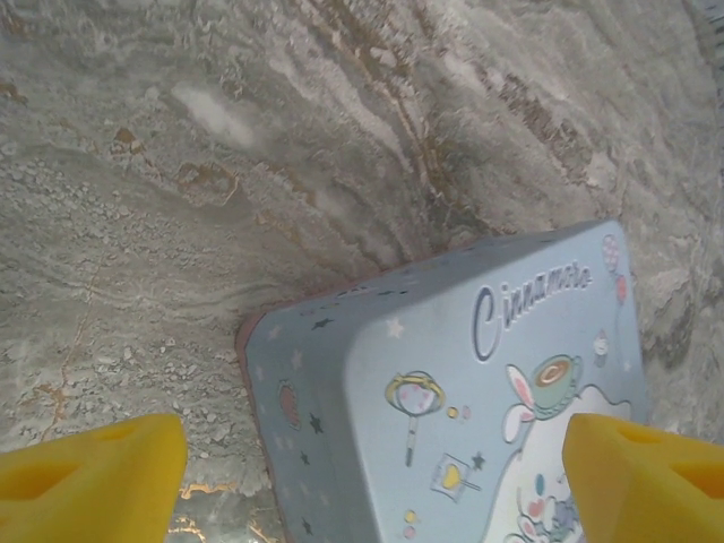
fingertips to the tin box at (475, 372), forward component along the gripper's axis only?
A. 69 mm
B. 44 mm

B.

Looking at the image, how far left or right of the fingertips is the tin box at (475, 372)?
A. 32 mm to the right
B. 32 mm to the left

A.

